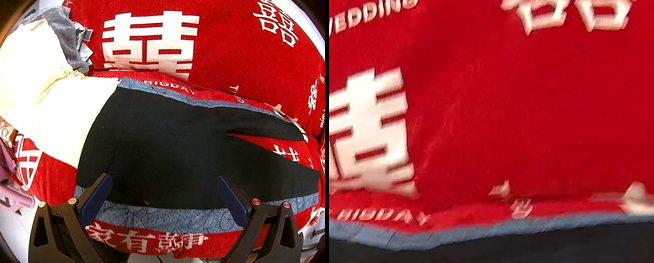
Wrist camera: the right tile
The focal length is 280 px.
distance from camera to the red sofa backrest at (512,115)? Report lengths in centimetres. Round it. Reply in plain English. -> In this image, the depth of the red sofa backrest at (512,115) is roughly 53 centimetres.
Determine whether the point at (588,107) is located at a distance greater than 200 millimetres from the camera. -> yep
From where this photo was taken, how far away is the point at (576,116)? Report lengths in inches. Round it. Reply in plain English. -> In camera coordinates, the point at (576,116) has a depth of 20 inches.
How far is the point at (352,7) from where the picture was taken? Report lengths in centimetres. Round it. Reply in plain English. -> The z-distance from the camera to the point at (352,7) is 54 centimetres.
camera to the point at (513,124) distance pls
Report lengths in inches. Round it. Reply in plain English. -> The estimated depth of the point at (513,124) from the camera is 21 inches.
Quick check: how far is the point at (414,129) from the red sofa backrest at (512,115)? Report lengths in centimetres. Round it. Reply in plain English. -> Going straight from the point at (414,129) to the red sofa backrest at (512,115) covers 20 centimetres.
